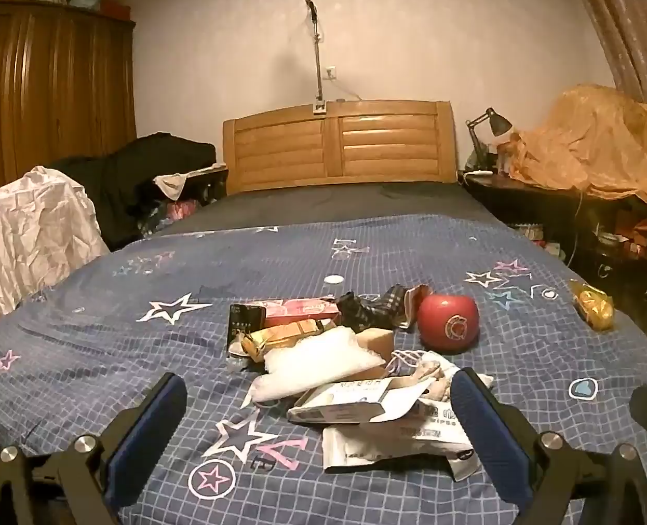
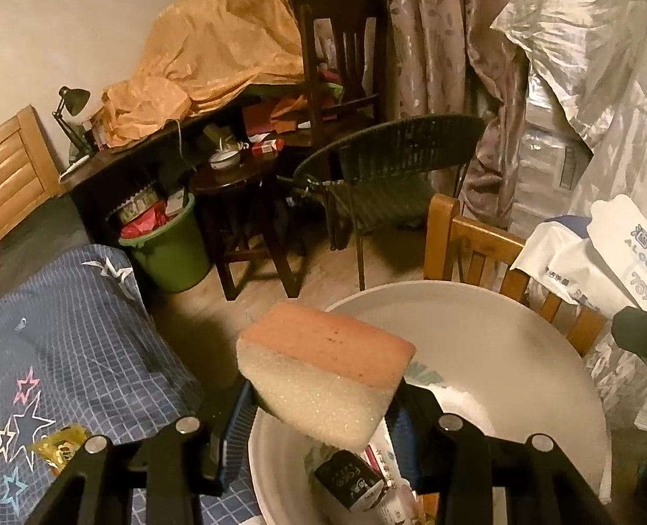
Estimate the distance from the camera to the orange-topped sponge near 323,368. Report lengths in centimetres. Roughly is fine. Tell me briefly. Close to 9 cm.
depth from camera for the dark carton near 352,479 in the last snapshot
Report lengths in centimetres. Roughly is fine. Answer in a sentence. It's 27 cm away.
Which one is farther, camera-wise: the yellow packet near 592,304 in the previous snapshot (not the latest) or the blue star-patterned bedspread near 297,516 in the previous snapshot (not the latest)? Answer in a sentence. The yellow packet is deeper.
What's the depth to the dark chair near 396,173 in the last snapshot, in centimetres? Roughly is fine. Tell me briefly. Roughly 67 cm.
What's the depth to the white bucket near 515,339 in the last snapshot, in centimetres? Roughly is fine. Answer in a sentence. It's 23 cm away.
